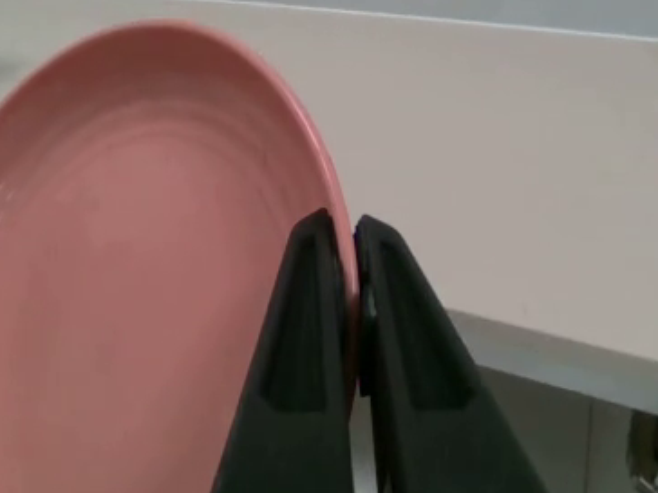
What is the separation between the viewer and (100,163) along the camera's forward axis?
172mm

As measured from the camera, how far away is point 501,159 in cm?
50.2

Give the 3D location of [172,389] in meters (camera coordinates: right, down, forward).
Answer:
(-0.040, 0.037, 0.149)

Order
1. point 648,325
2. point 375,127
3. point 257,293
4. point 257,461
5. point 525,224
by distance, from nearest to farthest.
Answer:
point 257,461, point 257,293, point 648,325, point 525,224, point 375,127

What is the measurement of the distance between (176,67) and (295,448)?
116 millimetres

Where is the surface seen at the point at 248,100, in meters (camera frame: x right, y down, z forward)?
(-0.020, -0.036, 0.144)

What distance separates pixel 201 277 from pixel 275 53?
0.640m

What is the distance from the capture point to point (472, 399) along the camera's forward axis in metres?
0.081

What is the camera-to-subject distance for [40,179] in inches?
7.09

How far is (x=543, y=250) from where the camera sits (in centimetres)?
39.7

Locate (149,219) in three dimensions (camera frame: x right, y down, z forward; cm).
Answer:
(-5.0, -0.7, 16.2)

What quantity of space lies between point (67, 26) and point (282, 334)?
3.071 ft

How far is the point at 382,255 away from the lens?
0.350 ft

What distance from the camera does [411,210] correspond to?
0.438 meters

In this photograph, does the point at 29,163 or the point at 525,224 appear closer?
the point at 29,163

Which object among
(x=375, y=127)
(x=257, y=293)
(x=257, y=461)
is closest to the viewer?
(x=257, y=461)

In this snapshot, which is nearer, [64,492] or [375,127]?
[64,492]

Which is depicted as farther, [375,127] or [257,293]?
[375,127]

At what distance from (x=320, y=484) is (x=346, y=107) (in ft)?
1.819

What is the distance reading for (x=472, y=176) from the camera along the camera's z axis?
0.480 metres

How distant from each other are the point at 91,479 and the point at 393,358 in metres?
0.110

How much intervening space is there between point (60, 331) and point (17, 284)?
0.93 inches

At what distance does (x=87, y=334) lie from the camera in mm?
167
